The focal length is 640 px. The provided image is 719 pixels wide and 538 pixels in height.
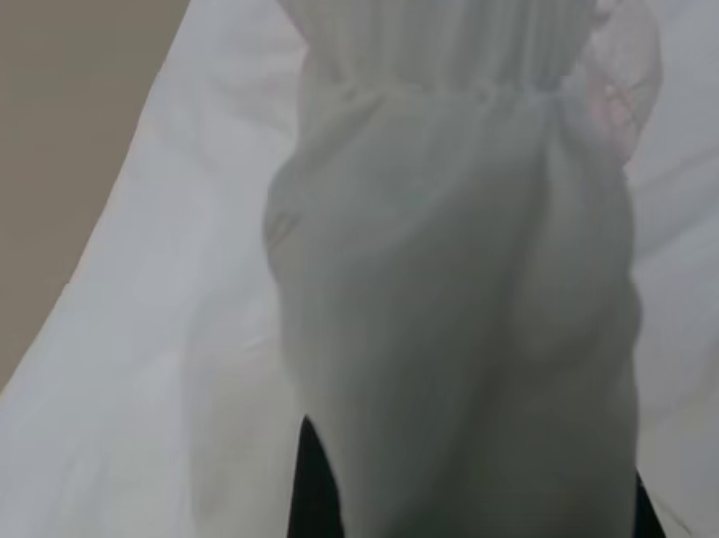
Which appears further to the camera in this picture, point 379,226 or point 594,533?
point 379,226

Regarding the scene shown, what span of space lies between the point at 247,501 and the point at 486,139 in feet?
0.37

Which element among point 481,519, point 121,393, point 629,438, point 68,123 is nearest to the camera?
point 481,519

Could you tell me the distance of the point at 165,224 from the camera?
0.703ft

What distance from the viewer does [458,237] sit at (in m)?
0.09

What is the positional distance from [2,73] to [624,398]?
0.983 ft

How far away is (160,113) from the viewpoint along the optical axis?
22.6 centimetres

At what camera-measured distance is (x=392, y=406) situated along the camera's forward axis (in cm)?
8.5

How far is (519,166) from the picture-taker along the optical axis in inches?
4.04

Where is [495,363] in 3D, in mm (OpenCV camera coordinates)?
(18, 12, 85)

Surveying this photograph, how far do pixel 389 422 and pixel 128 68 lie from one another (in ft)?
0.78

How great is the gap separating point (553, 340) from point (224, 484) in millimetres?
109

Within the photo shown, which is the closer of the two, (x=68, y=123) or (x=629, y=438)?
(x=629, y=438)

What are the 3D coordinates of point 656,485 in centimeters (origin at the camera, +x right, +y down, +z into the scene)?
(7.4, 5.4, 15.8)

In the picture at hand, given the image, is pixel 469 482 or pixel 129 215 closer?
pixel 469 482

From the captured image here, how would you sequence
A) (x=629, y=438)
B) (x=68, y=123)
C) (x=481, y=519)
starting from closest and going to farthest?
(x=481, y=519)
(x=629, y=438)
(x=68, y=123)

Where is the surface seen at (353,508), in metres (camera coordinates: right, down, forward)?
(-0.001, 0.031, 0.083)

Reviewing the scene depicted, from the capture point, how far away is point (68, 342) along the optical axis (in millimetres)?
208

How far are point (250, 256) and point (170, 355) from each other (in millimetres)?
39

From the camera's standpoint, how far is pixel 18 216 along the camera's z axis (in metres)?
0.25

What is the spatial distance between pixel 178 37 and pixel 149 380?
12.5 cm

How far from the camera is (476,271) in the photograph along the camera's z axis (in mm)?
91

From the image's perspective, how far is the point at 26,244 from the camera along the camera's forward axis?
0.796ft
